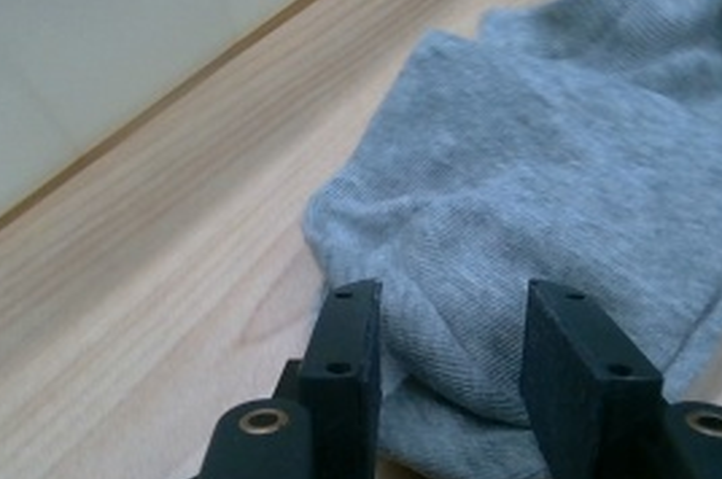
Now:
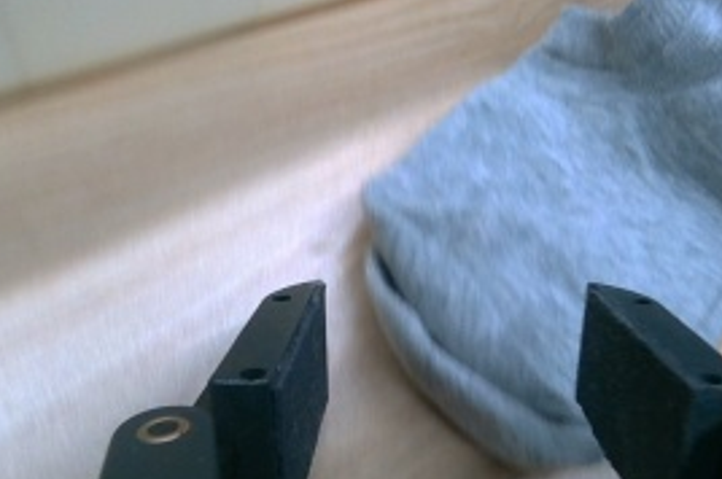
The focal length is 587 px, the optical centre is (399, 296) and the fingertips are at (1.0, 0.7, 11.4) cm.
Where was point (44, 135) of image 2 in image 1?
[102, 186]
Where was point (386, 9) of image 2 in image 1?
out of view
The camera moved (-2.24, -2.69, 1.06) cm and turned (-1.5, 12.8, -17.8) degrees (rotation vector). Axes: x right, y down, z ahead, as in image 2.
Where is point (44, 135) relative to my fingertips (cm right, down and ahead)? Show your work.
Match in image 1: (102, 186)
Lens distortion: small
Without the rotation = (102, 186) rotated by (1.5, -12.8, 17.8) degrees = (-26, 31)
Shift in y = 31 - 135 = -104 px
Pixels from centre = 31 - 296 = -265 px
Depth = (focal length * move down - pixels from centre * move ahead) / shift = (587 * (-2.69) - (-265) * 1.06) / (-104) = (-1579.03 - (-280.9)) / (-104) = -1298.13 / (-104) = 12.5 cm
Right of the camera = (x - centre x) * depth / focal length = (44 - 399) * 12.5 / 587 = -7.6 cm
Down from the camera = (y - centre y) * depth / focal length = (135 - 296) * 12.5 / 587 = -3.4 cm
Offset = (right, down, depth) - fingertips = (-7.6, -3.4, 12.5) - (1.0, 0.7, 11.4) = (-8.6, -4.1, 1.1) cm
If I closed now, would that point be between the fingertips? no
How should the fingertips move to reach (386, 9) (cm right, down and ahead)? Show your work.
Match in image 1: out of view, so can't triangulate
Estimated depth ≈ 17.5 cm
Right of the camera = (x - centre x) * depth / focal length = (386 - 399) * 17.5 / 587 = -0.4 cm
Down from the camera = (y - centre y) * depth / focal length = (9 - 296) * 17.5 / 587 = -8.6 cm
Offset = (right, down, depth) - fingertips = (-0.4, -8.6, 17.5) - (1.0, 0.7, 11.4) = (-1.4, -9.3, 6.1) cm
If I closed now, would that point be between the fingertips? no
